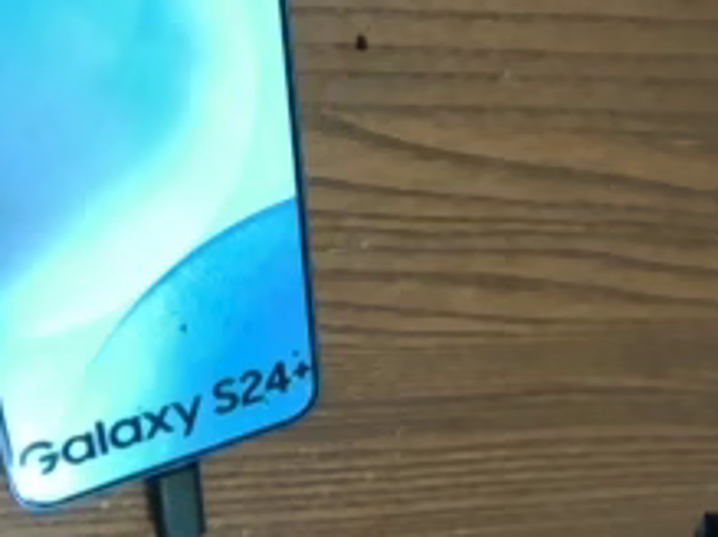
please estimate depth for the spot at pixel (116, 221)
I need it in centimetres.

21.2 centimetres

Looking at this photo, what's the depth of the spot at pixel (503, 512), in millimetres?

321 millimetres

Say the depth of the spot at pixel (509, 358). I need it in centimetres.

29.8 centimetres

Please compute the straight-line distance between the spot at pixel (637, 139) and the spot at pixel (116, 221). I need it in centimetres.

14.7 centimetres

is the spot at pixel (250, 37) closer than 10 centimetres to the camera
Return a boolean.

false

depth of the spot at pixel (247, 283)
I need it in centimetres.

23.4 centimetres

